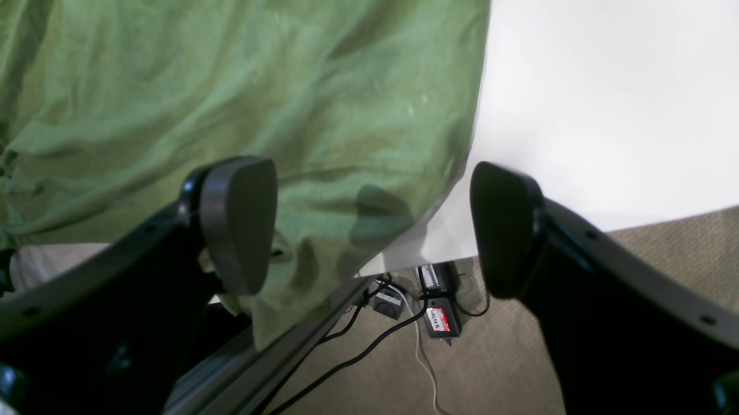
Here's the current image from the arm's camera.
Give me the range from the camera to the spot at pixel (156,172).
About 26.6 cm from the camera.
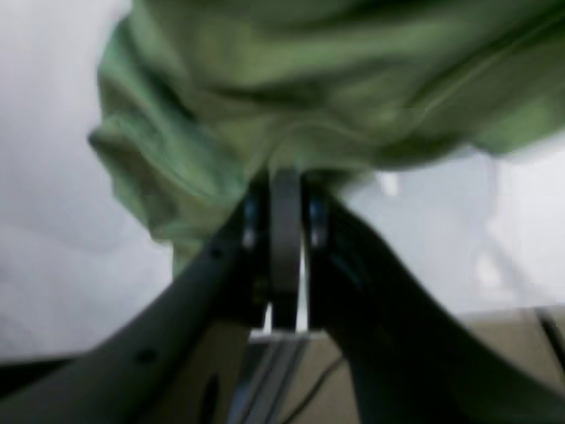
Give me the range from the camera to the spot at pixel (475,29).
About 12.0 cm from the camera.
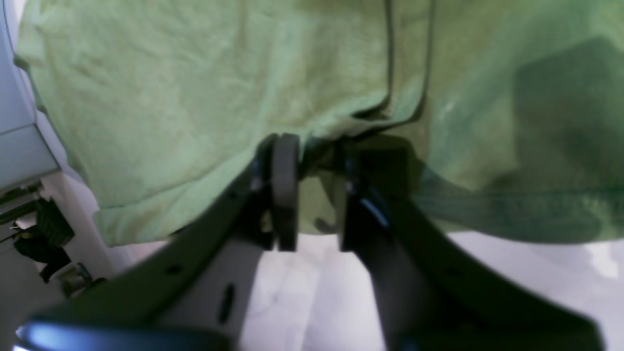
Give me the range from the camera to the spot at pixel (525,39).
About 9.4 cm from the camera.
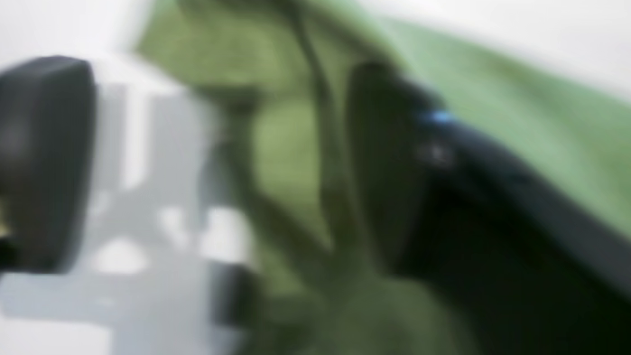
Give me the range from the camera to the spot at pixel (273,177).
About 14.2 cm from the camera.
